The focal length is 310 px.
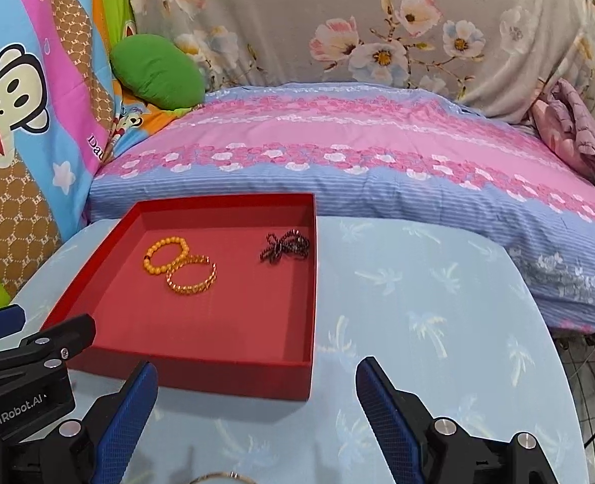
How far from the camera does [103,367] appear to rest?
206mm

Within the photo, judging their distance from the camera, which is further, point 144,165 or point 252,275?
point 144,165

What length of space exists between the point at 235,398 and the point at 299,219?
0.240 metres

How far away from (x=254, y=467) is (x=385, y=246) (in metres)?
0.277

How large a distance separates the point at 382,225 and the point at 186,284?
0.829 ft

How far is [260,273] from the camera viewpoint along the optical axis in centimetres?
33.0

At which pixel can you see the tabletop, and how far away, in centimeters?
(432, 298), 29.4 centimeters

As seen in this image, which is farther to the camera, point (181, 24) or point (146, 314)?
point (181, 24)

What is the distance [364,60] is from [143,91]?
751mm

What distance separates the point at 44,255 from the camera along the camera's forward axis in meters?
0.366

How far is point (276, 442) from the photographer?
18.4 cm

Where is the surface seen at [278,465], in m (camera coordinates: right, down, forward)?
(-0.009, 0.147, 0.169)

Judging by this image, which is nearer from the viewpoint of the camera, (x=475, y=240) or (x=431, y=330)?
(x=431, y=330)

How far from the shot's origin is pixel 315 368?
23.4 centimetres

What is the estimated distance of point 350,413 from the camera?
0.661 ft

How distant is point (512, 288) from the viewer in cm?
30.4

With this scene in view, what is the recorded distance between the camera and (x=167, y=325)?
27.1 centimetres

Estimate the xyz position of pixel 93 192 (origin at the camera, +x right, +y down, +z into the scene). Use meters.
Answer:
(-0.369, -0.103, 0.486)
